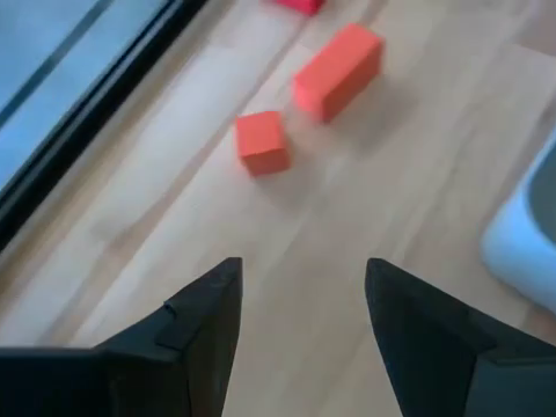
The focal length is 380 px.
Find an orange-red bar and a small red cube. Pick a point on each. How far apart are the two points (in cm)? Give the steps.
Orange-red bar: pixel (338, 72), depth ≈ 24.7 cm
Small red cube: pixel (262, 141), depth ≈ 23.8 cm
Offset in the image plane ≈ 6.9 cm
Depth offset = 24.7 - 23.8 = 0.9 cm
Total distance = √(offset in the image plane² + depth offset²) = √(6.9² + 0.9²) = 7.0 cm
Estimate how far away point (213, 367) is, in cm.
7.2
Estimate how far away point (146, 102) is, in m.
0.305
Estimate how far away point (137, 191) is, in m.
0.281
